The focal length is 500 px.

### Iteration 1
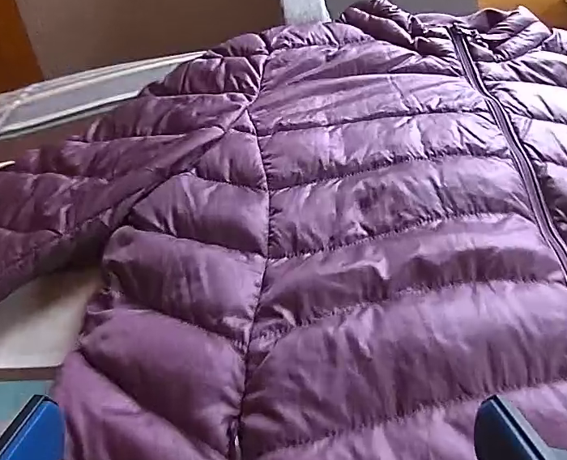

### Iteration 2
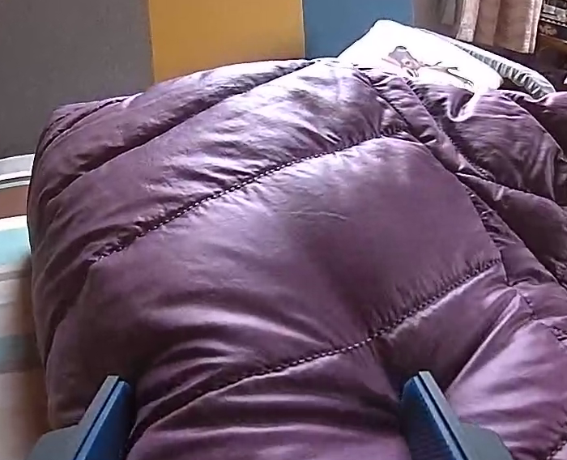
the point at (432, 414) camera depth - 10.0 cm
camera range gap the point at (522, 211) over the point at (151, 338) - 6.5 cm
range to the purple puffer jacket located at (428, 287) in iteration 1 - 19.9 cm
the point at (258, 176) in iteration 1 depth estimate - 27.6 cm
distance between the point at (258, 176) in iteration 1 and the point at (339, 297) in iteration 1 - 10.0 cm
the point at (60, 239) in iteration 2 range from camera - 17.1 cm
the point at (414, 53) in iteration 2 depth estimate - 94.7 cm
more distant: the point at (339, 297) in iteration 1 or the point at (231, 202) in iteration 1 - the point at (231, 202) in iteration 1
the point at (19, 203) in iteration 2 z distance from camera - 33.5 cm
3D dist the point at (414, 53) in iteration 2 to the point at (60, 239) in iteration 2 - 92.7 cm
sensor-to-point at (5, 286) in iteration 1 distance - 24.9 cm
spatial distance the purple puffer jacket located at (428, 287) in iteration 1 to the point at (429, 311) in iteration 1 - 1.4 cm
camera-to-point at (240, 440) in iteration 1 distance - 16.1 cm
